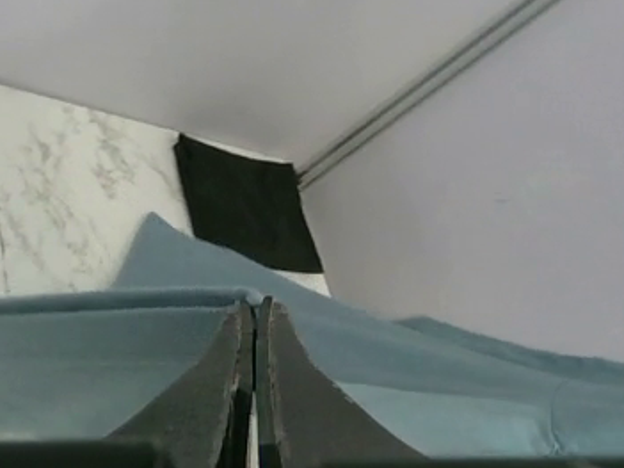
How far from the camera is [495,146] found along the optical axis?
3.281 ft

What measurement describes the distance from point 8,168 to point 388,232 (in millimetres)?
577

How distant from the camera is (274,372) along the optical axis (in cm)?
10.1

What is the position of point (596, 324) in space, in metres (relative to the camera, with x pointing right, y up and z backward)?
(0.350, -0.112, -0.885)

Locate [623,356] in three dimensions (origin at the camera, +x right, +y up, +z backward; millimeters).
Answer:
(372, -147, -860)

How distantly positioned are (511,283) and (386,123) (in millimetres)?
320

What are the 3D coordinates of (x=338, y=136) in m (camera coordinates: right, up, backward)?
(0.042, 0.160, -1.144)

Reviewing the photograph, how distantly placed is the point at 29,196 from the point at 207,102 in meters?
0.30

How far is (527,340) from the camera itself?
93.6 centimetres

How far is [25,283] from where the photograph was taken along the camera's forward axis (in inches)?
27.15

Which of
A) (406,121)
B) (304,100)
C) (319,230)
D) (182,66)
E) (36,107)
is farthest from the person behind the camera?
(319,230)

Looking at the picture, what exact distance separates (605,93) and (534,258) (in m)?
0.23

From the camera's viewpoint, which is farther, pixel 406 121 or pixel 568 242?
pixel 406 121

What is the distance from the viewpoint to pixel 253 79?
0.94 m

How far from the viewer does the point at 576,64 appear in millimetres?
939

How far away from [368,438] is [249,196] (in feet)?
3.08

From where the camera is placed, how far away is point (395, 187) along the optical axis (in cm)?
109.8

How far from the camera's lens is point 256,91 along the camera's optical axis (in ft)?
3.19

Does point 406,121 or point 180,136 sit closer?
point 180,136

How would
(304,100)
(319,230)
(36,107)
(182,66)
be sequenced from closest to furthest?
(36,107)
(182,66)
(304,100)
(319,230)

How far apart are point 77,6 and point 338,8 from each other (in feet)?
1.05

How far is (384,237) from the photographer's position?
1.10 metres
